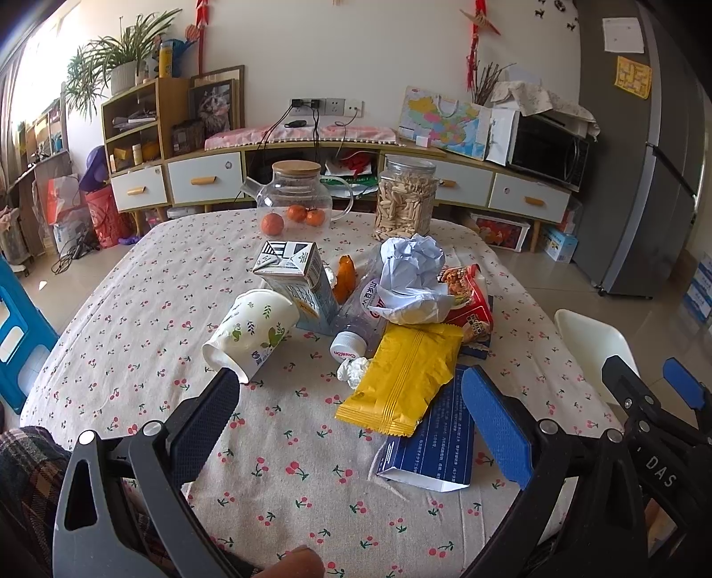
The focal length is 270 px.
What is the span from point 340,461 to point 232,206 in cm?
114.7

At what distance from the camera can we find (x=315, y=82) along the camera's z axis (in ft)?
3.17

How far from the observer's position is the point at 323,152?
101.4 cm

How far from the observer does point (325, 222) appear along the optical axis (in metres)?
0.51

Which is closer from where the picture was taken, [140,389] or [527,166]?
[140,389]

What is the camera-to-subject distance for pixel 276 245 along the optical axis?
0.22 meters

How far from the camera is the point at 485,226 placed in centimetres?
115.4

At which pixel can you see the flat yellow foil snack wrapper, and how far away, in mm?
(402,378), 196 mm

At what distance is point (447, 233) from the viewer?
52.6 centimetres

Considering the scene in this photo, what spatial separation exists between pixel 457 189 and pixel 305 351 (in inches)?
39.80

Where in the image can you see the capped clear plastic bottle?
(360, 315)

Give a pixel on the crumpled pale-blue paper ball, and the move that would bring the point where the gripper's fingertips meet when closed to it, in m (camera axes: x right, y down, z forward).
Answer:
(413,262), offset (0.058, -0.063, 0.113)

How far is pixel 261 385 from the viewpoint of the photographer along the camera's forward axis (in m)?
0.24

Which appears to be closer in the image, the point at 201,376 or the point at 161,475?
the point at 161,475

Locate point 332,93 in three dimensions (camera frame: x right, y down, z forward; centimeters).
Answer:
(-8.1, -91.6, 100.5)

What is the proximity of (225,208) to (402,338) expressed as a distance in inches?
44.00

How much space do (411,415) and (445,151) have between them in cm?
120.8

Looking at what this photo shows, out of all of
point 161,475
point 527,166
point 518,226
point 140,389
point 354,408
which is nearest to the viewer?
point 161,475

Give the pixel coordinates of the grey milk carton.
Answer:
(298, 277)

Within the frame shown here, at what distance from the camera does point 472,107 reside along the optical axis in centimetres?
95.9

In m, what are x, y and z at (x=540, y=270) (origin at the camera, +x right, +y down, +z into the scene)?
(0.908, -0.112, 1.077)

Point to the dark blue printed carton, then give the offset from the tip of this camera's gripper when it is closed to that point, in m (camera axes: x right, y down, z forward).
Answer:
[434, 437], offset (0.059, 0.066, 0.038)

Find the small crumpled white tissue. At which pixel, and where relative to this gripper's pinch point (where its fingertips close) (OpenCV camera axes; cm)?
(351, 369), offset (0.1, 3.1, 10.5)
